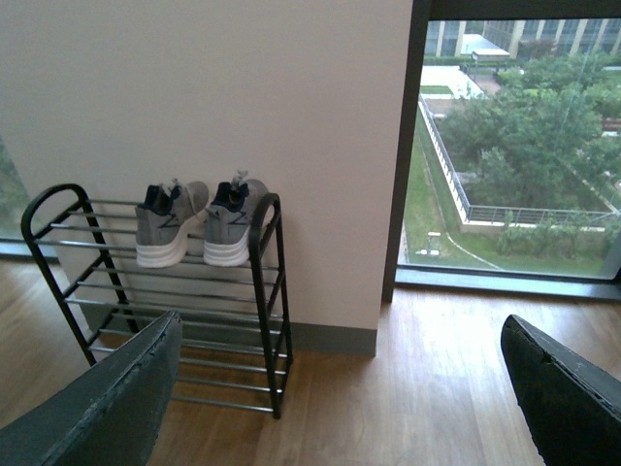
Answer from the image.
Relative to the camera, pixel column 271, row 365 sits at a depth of 0.783 m.
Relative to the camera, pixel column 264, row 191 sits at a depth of 0.692 m.
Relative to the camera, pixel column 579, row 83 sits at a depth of 0.897 m.
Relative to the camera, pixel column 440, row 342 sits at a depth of 1.100 m.
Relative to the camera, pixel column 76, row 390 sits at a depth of 0.069 m.
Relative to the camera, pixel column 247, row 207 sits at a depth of 0.644 m.
